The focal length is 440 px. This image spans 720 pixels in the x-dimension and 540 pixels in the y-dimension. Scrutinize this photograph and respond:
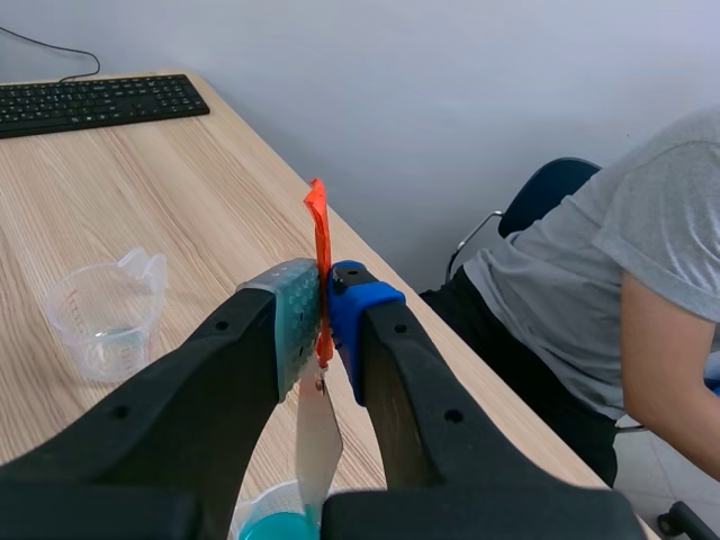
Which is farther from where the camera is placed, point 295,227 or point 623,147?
point 623,147

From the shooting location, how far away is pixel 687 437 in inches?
20.56

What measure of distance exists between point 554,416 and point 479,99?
614mm

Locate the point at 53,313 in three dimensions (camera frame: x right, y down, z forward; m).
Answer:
(-0.268, 0.039, 0.372)

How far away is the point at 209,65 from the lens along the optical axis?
2.784 feet

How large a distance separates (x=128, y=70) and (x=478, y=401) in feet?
2.89

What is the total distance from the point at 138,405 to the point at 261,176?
2.197ft

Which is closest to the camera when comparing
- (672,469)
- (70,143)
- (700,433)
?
(700,433)

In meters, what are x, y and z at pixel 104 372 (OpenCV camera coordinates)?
(-0.245, 0.098, 0.407)

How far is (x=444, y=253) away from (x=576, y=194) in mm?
454

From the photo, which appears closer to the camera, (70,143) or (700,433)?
(700,433)

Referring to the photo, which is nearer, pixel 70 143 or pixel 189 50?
pixel 70 143

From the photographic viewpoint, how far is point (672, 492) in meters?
1.35

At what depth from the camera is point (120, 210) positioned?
1.897ft

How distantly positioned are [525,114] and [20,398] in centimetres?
91.6

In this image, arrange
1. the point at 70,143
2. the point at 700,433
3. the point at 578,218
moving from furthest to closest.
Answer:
the point at 578,218 > the point at 70,143 > the point at 700,433

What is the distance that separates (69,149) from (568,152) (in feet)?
3.04

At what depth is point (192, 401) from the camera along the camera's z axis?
7.1 centimetres

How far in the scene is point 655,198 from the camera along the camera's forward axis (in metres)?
0.55

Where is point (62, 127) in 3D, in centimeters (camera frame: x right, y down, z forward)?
(-45.3, -20.8, 64.6)

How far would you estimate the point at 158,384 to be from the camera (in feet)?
0.22

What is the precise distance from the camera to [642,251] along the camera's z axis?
1.819ft

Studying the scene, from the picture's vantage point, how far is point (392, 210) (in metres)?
1.08
